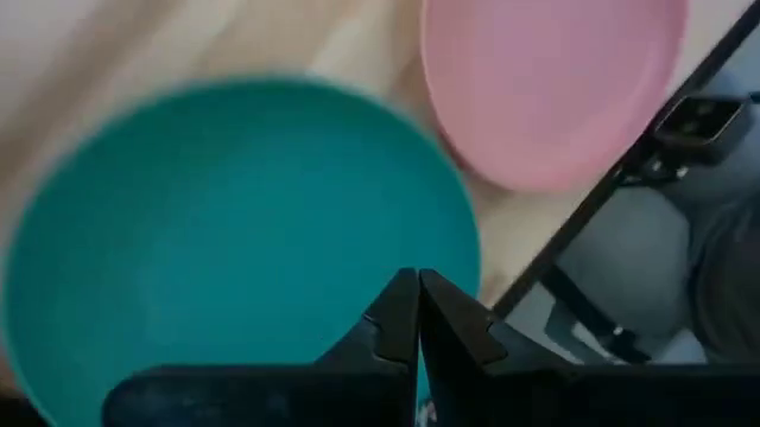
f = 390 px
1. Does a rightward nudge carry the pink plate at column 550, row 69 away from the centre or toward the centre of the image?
away from the centre
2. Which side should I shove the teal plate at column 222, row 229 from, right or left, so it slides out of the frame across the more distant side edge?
left
